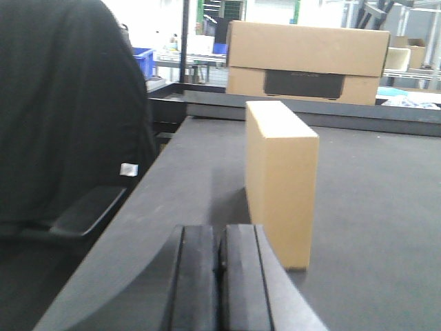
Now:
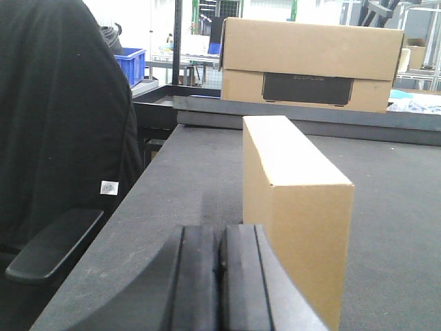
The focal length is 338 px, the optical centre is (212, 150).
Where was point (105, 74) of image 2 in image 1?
[125, 70]
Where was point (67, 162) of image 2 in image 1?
[93, 146]
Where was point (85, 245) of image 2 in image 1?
[113, 213]
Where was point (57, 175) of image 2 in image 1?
[84, 158]
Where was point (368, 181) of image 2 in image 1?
[353, 161]
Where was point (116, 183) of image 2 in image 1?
[135, 166]
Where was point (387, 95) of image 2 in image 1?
[375, 89]
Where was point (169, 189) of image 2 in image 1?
[184, 164]
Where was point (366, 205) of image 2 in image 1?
[348, 178]
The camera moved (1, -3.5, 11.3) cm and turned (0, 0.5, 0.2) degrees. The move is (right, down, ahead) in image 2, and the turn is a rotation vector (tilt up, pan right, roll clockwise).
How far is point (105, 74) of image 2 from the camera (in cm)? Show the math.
Match in image 1: (125, 70)
Lens distortion: small
Without the rotation = (125, 70) rotated by (0, -0.5, -0.2) degrees = (122, 70)
Disparity in x = 122 − 105 = 17 px
Pixels from centre = 122 − 212 = -90 px
Depth = (focal length × move right − pixels from centre × move ahead) / disparity = (338 × 1 − (-90) × 11.3) / 17 = (338 − (-1017)) / 17 = 1355 / 17 = 79.7 cm
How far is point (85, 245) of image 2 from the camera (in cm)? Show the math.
Match in image 1: (113, 213)
Lens distortion: small
Without the rotation = (113, 213) rotated by (0, -0.5, -0.2) degrees = (110, 214)
Disparity in y = 214 − 245 = -31 px
Pixels from centre = 214 − 150 = 64 px
Depth = (focal length × move down − pixels from centre × move ahead) / disparity = (338 × (-3.5) − 64 × 11.3) / (-31) = (-1183 − 723.2) / (-31) = -1906.2 / (-31) = 61.5 cm
